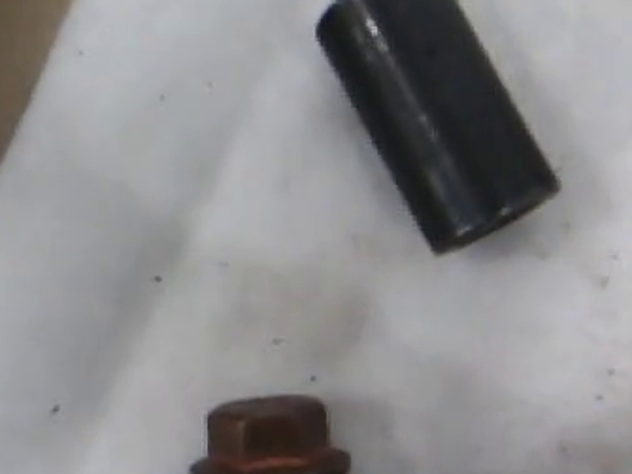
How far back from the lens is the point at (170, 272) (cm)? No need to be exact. Roughly 13 cm from the viewpoint.
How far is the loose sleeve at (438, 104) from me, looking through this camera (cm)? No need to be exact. That's 11 cm.
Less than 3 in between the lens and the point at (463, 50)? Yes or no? No.
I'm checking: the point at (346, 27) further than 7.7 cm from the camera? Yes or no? Yes.
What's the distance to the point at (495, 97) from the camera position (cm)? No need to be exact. That's 11 cm.
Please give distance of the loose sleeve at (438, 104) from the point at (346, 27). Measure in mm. About 15 mm.
